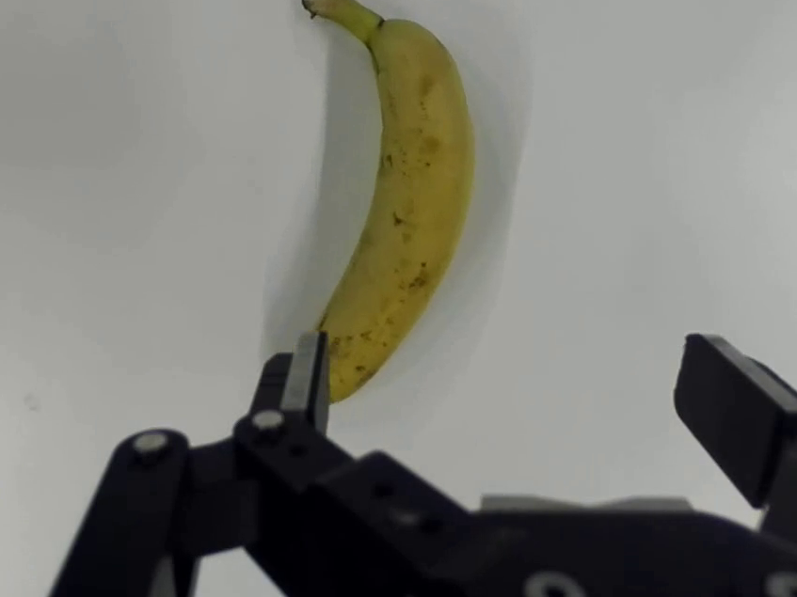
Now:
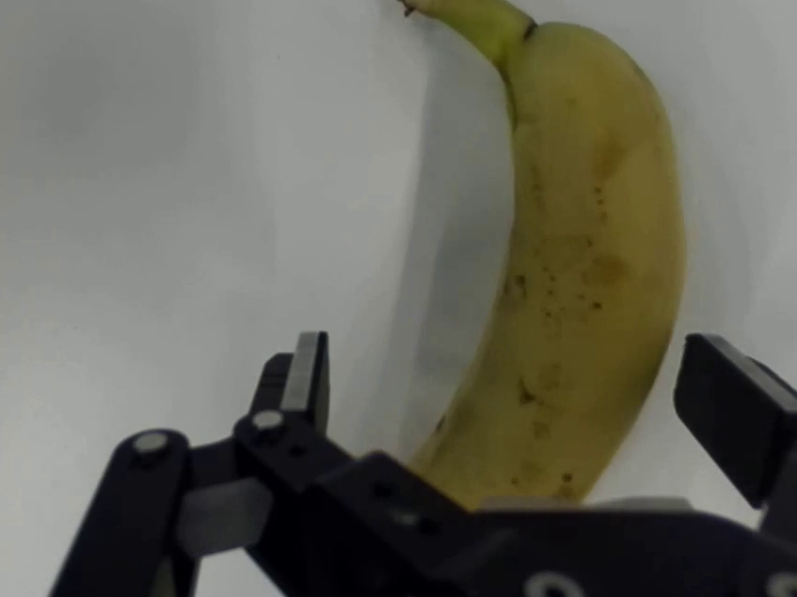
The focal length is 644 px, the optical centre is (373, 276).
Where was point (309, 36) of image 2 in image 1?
[253, 32]
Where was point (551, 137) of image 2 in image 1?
[397, 78]
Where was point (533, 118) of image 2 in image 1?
[387, 69]
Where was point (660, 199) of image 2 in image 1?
[453, 106]
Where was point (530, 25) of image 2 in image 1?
[381, 21]
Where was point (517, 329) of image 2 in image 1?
[389, 185]
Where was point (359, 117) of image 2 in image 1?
[287, 79]
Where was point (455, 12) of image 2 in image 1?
[340, 14]
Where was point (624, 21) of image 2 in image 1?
[432, 17]
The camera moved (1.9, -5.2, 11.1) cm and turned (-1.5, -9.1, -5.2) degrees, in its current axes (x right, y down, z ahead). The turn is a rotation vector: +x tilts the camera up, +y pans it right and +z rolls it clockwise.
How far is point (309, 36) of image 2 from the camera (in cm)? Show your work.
Match in image 1: (253, 32)
Lens distortion: small
Corrected for the turn = (253, 32) rotated by (1.5, 9.1, 5.2) degrees = (379, 11)
Shift in x = 379 - 309 = 70 px
Pixels from centre = 379 - 373 = 6 px
Depth = (focal length × move right - pixels from centre × move ahead) / shift = (644 × 1.9 - 6 × 11.1) / 70 = (1223.6 - 66.6) / 70 = 1157 / 70 = 16.5 cm
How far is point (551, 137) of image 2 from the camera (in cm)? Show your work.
Match in image 1: (397, 78)
Lens distortion: small
Corrected for the turn = (397, 78) rotated by (1.5, 9.1, 5.2) degrees = (521, 63)
Shift in y = 63 - 137 = -74 px
Pixels from centre = 63 - 276 = -213 px
Depth = (focal length × move down - pixels from centre × move ahead) / shift = (644 × (-5.2) - (-213) × 11.1) / (-74) = (-3348.8 - (-2364.3)) / (-74) = -984.5 / (-74) = 13.3 cm
